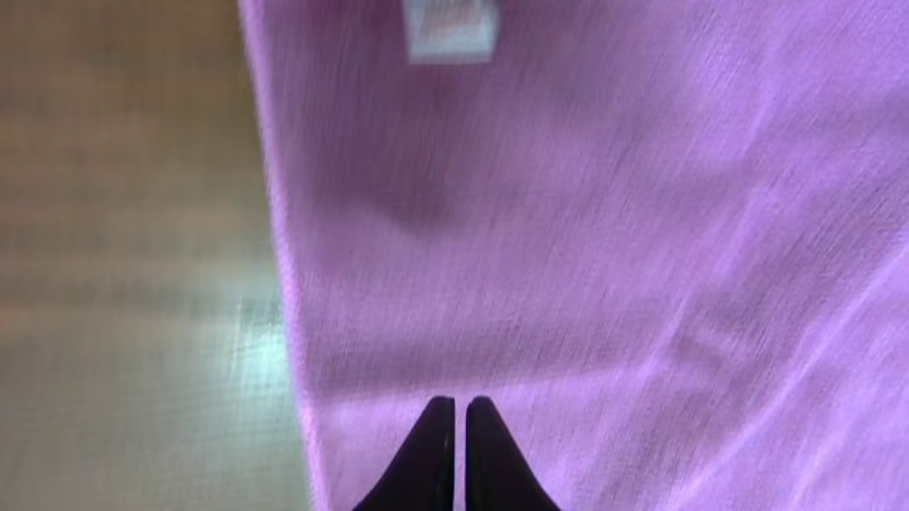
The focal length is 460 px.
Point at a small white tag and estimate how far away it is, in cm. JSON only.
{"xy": [452, 26], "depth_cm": 11.9}
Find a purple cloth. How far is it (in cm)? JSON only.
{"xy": [591, 219], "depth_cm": 14.0}
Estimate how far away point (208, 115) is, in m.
0.117
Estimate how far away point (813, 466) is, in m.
0.191
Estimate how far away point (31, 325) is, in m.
0.123
